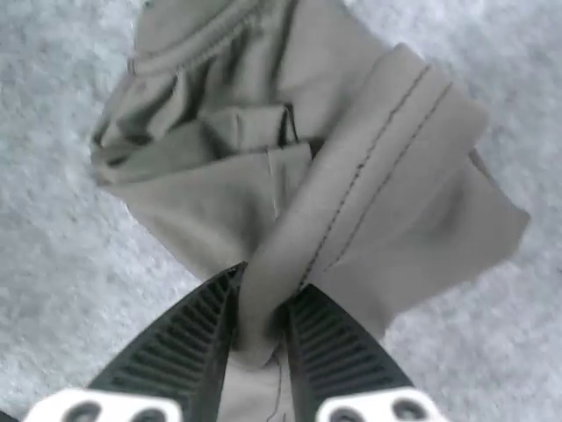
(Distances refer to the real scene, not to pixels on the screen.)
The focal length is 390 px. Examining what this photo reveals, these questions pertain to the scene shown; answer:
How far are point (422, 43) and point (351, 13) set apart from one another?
3.5 centimetres

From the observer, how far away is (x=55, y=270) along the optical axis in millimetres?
213

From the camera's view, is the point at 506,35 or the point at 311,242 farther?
the point at 506,35

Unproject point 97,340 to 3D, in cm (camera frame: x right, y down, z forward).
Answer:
(-11.1, 7.5, 23.0)

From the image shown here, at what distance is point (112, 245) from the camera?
0.683 ft

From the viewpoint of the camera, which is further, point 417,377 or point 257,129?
point 417,377

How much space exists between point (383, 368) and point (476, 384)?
0.653 ft

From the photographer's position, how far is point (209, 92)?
0.17 meters

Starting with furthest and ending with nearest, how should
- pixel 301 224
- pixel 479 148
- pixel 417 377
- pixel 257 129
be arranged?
pixel 417 377, pixel 479 148, pixel 257 129, pixel 301 224

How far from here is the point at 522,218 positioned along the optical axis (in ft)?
0.65

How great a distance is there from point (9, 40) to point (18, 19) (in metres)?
0.01

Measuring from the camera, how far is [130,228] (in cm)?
20.5

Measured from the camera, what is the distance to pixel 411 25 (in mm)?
174

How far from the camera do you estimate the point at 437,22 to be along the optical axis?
17.3 cm

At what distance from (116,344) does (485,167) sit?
222mm

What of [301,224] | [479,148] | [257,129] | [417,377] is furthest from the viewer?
[417,377]

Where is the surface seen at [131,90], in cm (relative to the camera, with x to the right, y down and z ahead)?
(-6.5, -5.0, 16.3)

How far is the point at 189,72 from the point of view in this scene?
160 millimetres

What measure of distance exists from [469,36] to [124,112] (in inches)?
6.00

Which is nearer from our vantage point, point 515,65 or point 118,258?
point 515,65

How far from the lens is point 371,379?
84mm

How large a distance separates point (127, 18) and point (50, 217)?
0.346 ft

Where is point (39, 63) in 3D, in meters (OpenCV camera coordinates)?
(-0.112, -0.066, 0.176)
